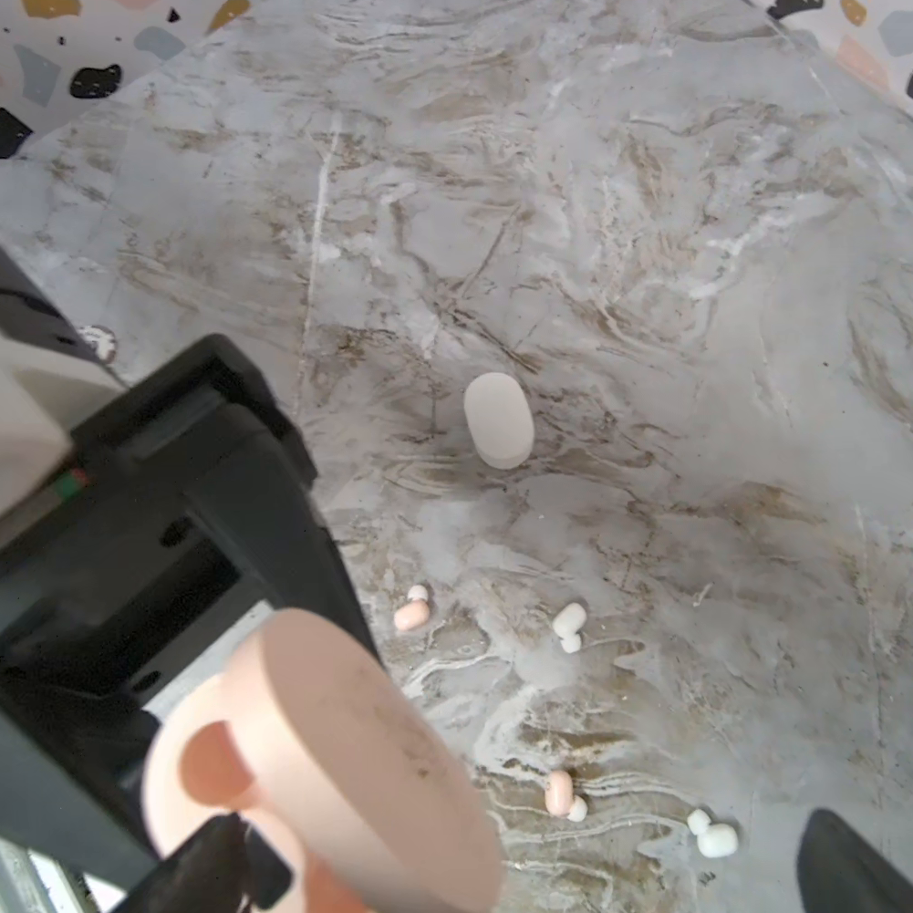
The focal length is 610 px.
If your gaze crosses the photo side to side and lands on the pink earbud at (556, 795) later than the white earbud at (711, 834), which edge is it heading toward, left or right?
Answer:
left
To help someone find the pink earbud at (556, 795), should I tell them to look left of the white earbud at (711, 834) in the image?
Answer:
yes
